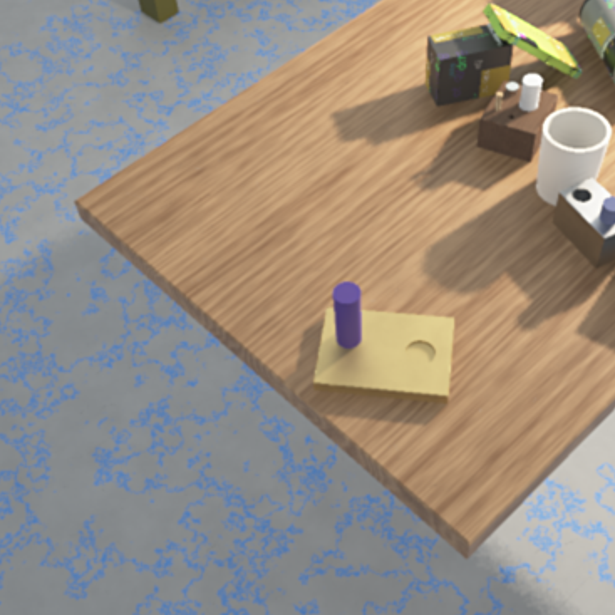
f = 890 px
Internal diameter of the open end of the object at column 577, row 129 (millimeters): 53
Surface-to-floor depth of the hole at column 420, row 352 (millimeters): 3
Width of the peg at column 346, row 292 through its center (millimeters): 23
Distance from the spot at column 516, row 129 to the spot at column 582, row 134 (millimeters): 62
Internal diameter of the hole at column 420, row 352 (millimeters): 25
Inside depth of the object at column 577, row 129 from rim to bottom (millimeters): 65
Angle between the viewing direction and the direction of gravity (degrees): 38
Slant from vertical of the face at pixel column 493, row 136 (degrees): 0
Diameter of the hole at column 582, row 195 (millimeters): 18
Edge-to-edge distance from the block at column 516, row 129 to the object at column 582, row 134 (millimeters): 17
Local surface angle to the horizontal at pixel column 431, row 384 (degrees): 1
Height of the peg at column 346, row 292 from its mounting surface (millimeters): 62
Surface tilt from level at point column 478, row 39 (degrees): 0
